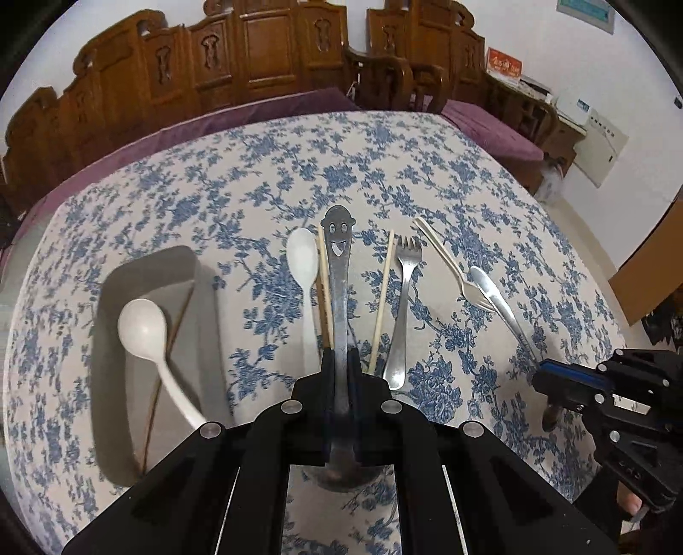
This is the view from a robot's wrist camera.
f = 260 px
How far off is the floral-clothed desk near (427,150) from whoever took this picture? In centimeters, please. 43.1 centimeters
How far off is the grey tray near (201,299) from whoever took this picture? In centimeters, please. 20.2 centimeters
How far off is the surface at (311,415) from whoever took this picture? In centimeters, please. 7.8 centimeters
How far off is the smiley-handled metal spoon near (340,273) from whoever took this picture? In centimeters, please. 14.7 centimeters
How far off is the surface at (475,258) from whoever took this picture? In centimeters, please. 29.1 centimeters
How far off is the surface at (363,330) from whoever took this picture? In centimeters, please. 23.7 centimeters
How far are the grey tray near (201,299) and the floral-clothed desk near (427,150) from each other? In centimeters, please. 45.7 centimeters
